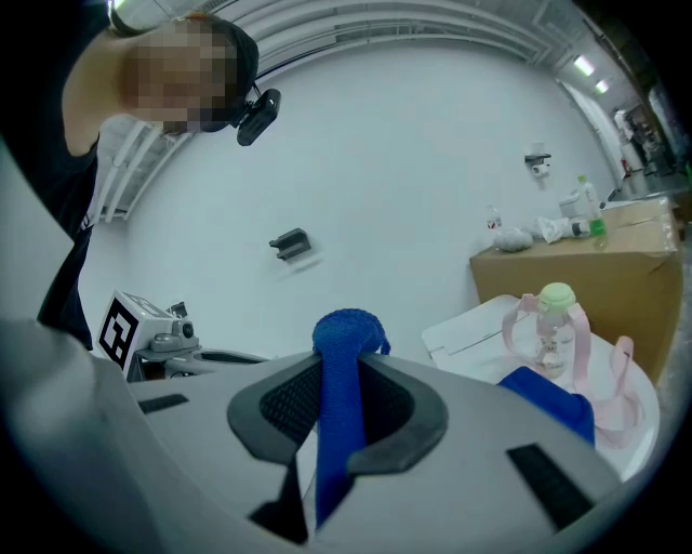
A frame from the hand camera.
Is the white toilet @ (473,321) at less than 200 millimeters from the camera?
No

So how far away from us is the point at (381,312) in this picture? (in millimeters)
Roughly 793 millimeters

For this image, determine the depth of the point at (243,171). (in millimeters)
Roughly 863 millimeters

Camera distance of the point at (198,332)? (in millimeters)
Roughly 984 millimeters

Is the point at (261,271) nearer to the camera than the point at (399,182), or the other way round?
The point at (399,182)

is the point at (358,203) further away than 2000 millimeters from cam
No

I need the actual distance from the point at (243,171) to the white toilet @ (473,321), not the on-screen one. (in millimeters)
Roughly 1437 millimeters

depth from camera for the point at (291,320)
(in millimeters)
Roughly 857 millimeters

